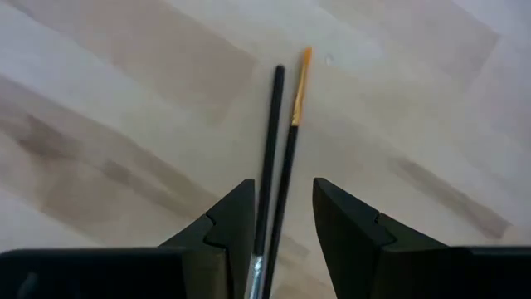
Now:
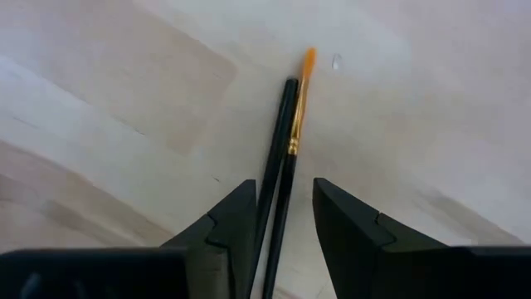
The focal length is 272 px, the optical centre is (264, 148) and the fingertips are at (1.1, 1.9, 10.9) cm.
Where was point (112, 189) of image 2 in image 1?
[157, 152]
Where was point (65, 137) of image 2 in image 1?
[122, 110]
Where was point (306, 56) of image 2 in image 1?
[305, 53]
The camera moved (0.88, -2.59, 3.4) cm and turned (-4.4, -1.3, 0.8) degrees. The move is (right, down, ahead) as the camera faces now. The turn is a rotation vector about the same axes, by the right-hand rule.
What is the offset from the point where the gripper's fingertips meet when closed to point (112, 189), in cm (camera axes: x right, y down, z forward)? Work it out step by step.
Match in image 1: (157, 152)
Lens distortion: small
With the camera's turn undone = (157, 152) rotated by (4.4, 1.3, -0.8) degrees = (164, 133)
Disparity in y = 133 - 189 = -56 px
Pixels from centre = 133 - 148 = -15 px
Depth = (focal length × move down - pixels from centre × move ahead) / disparity = (272 × (-2.59) - (-15) × 3.4) / (-56) = (-704.48 - (-51)) / (-56) = -653.48 / (-56) = 11.7 cm
Right of the camera = (x - centre x) × depth / focal length = (112 - 264) × 11.7 / 272 = -6.5 cm
Down from the camera = (y - centre y) × depth / focal length = (189 - 148) × 11.7 / 272 = 1.8 cm
From the fingertips = (right, down, depth) - fingertips = (-6.5, 1.8, 11.7) - (1.1, 1.9, 10.9) = (-7.6, -0.1, 0.8) cm
Is that point where the fingertips would close? no
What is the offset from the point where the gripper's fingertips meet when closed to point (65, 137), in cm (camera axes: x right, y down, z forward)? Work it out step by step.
Match in image 1: (122, 110)
Lens distortion: small
With the camera's turn undone = (122, 110) rotated by (4.4, 1.3, -0.8) degrees = (127, 91)
Disparity in x = 127 - 65 = 62 px
Pixels from centre = 127 - 264 = -137 px
Depth = (focal length × move right - pixels from centre × move ahead) / disparity = (272 × 0.88 - (-137) × 3.4) / 62 = (239.36 - (-465.8)) / 62 = 705.16 / 62 = 11.4 cm
Right of the camera ≈ -8.5 cm
Down from the camera ≈ -0.5 cm
From the fingertips = (right, down, depth) - fingertips = (-8.5, -0.5, 11.4) - (1.1, 1.9, 10.9) = (-9.6, -2.4, 0.5) cm
Is that point where the fingertips would close? no
